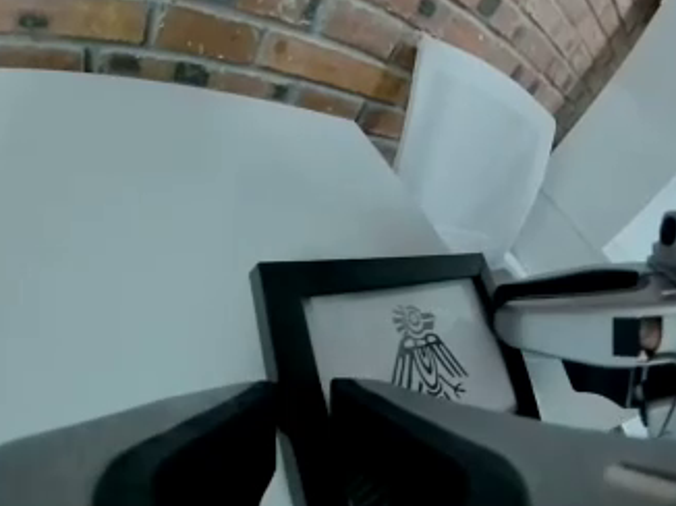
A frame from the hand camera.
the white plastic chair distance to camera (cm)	48.5
